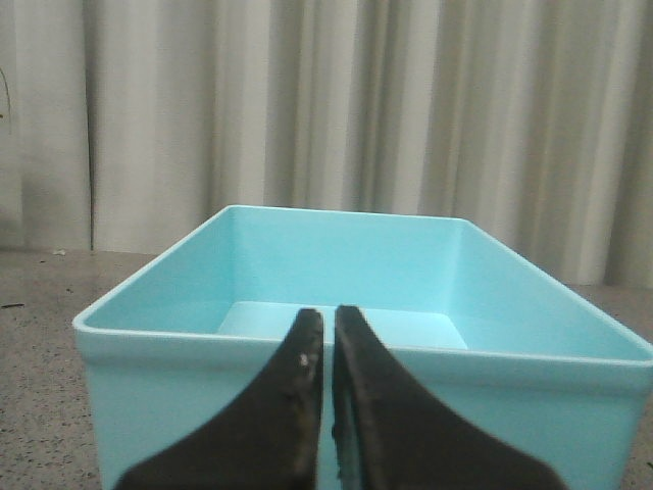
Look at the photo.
what's the forward distance to the blue box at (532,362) from the fingertips along the approach axis
Use centimeters.

Depth-wise, along the approach, the blue box lies in front of the fingers by 6.7 cm.

Quick one: lateral offset from the jaws to the blue box? Use centimeters.

Measured left/right from the fingertips, the blue box sits 8.1 cm right.

